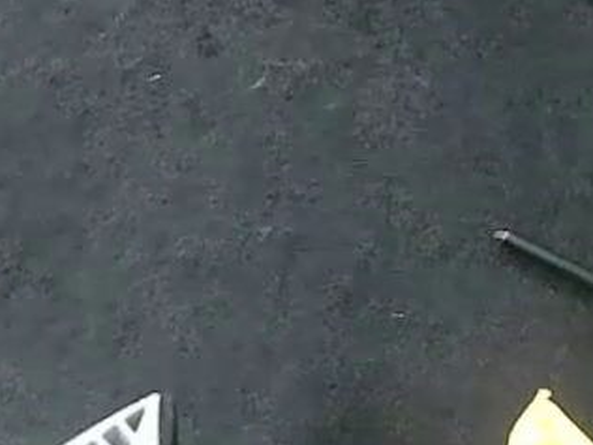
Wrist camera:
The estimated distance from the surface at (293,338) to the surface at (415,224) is 4 cm.
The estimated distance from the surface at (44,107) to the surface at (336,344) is 8 cm.
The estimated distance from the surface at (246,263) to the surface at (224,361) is 2 cm.
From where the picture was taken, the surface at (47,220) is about 18 cm away.
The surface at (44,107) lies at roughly 19 cm from the camera.
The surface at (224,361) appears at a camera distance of 17 cm.
